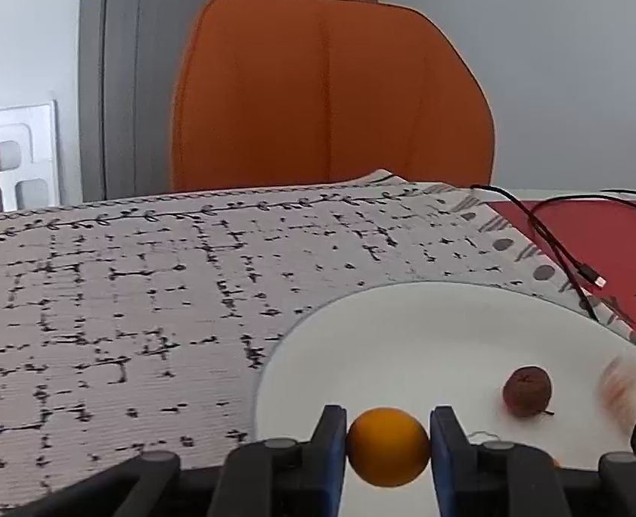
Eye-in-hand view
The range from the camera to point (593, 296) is 14.0 in.
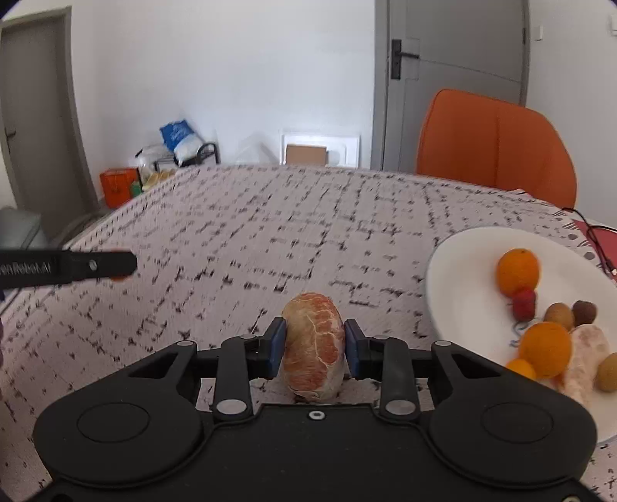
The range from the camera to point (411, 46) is 45.8 in.
